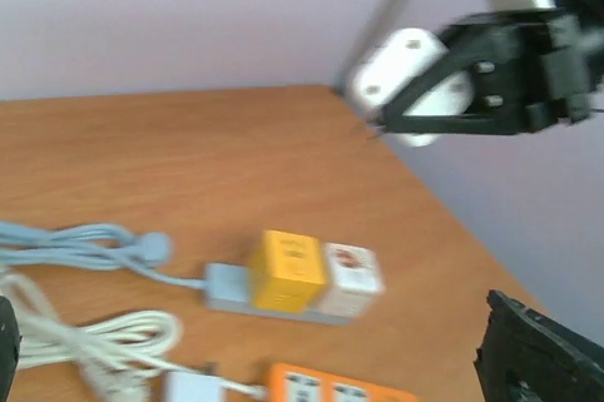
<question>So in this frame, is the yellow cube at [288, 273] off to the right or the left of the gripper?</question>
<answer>right</answer>
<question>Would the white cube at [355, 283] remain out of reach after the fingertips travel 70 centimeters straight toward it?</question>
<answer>no</answer>
